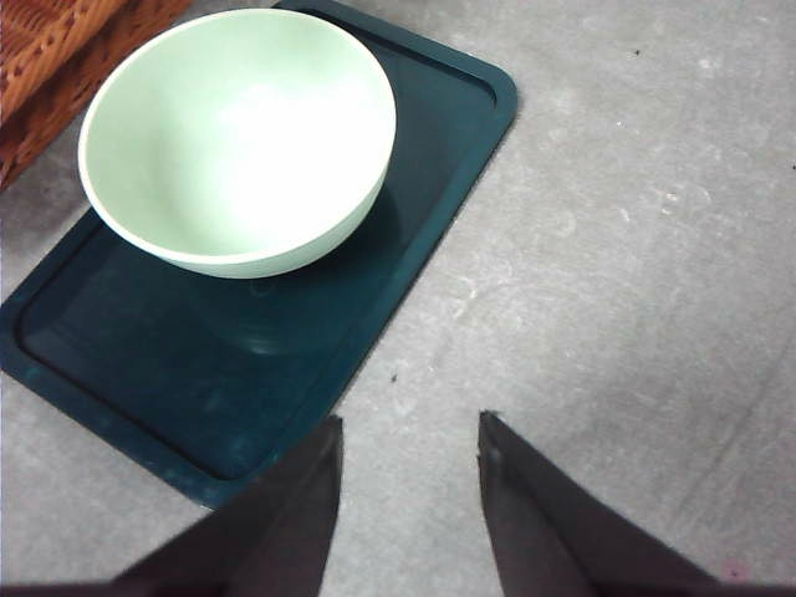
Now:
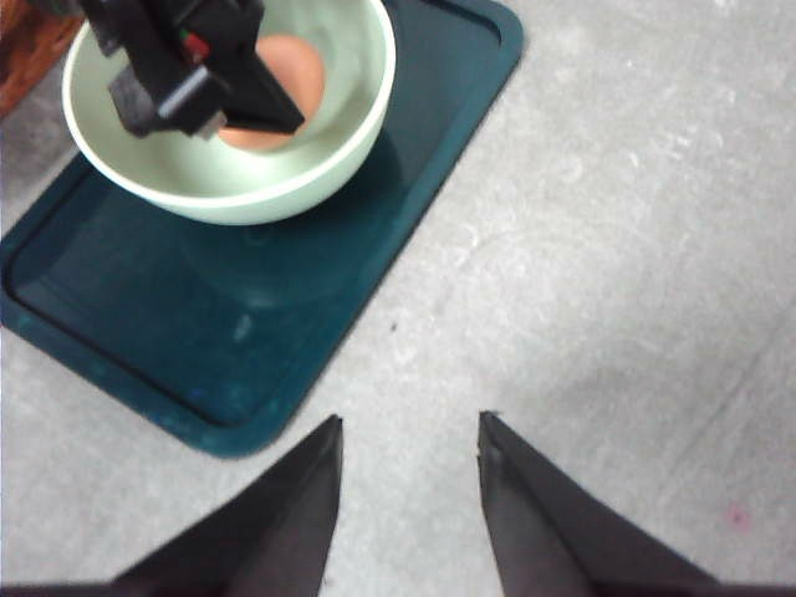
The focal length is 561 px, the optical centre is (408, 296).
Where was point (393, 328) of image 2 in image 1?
[393, 380]
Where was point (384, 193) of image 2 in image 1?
[385, 247]
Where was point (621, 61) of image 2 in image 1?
[611, 121]
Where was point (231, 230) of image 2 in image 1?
[237, 283]
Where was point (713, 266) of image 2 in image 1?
[704, 319]
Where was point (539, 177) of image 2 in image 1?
[534, 231]
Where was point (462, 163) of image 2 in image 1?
[459, 218]
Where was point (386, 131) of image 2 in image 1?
[387, 188]
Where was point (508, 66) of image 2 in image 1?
[503, 126]
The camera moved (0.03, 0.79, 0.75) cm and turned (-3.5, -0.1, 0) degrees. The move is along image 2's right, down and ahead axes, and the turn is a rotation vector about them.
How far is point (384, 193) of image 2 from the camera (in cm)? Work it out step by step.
In image 1: (385, 247)
Lens distortion: small
With the camera's turn undone = (385, 247) rotated by (3.5, 0.1, 0) degrees = (386, 212)
Parallax in y = 212 - 193 = 19 px
Pixels from centre = 212 - 296 = -84 px
Depth = (focal length * move down - pixels from centre * move ahead) / parallax = (561 * 0.79 - (-84) * 0.75) / 19 = (443.19 - (-63)) / 19 = 506.19 / 19 = 26.6 cm
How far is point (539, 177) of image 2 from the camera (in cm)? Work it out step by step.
In image 1: (534, 231)
Lens distortion: small
With the camera's turn undone = (534, 231) rotated by (3.5, 0.1, 0) degrees = (536, 196)
Parallax in y = 196 - 177 = 19 px
Pixels from centre = 196 - 296 = -100 px
Depth = (focal length * move down - pixels from centre * move ahead) / parallax = (561 * 0.79 - (-100) * 0.75) / 19 = (443.19 - (-75)) / 19 = 518.19 / 19 = 27.3 cm
